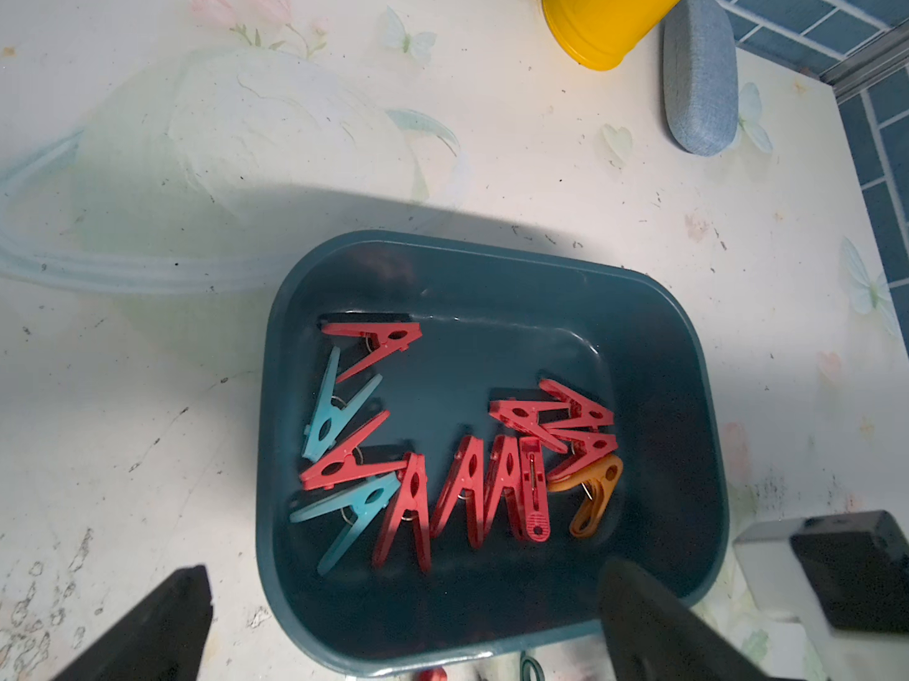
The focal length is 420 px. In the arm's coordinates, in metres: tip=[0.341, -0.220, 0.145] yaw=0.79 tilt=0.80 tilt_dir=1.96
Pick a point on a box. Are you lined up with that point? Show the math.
Box: at (465, 257)
Spot straight below the gripper: (310, 500)
Error right in the image: about 0.059 m
Error up in the image: about 0.108 m
Image right, in the arm's axes = (cos(yaw), sin(yaw)) = (cos(0.79), sin(0.79)) = (0.704, 0.710)
Image up, in the arm's axes = (-sin(yaw), cos(yaw)) = (-0.710, 0.704)
Move = error right * image right + error up * image up = 0.059 * (0.704, 0.710) + 0.108 * (-0.710, 0.704) = (-0.035, 0.118) m
New position = tip + move = (0.341, -0.220) + (-0.035, 0.118) = (0.306, -0.102) m
Distance to move = sqrt((-0.035)^2 + 0.118^2) = 0.123 m
Lined up (within 0.02 m)? 0.123 >= 0.02, so no
